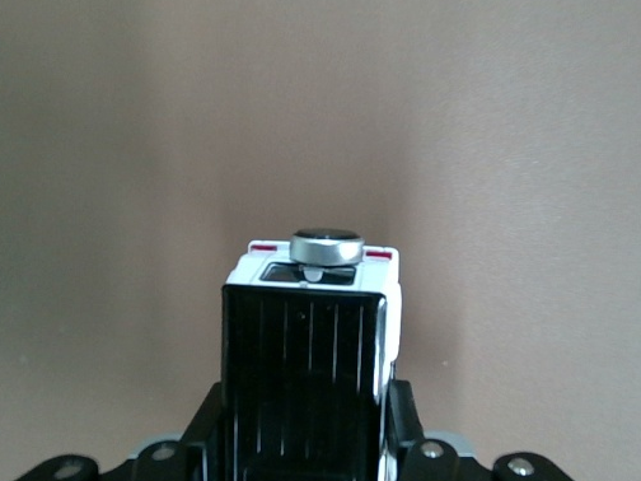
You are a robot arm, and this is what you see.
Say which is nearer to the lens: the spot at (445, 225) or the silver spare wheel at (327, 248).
The silver spare wheel at (327, 248).
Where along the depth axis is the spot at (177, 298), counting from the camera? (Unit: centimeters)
20.2 cm.
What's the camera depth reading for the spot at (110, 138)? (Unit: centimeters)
19.8 cm.
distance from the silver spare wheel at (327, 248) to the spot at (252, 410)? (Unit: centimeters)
4.5 cm.
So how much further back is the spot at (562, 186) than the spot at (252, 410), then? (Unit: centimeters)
4.7 cm.
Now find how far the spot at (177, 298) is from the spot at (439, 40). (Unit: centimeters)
14.2 cm.
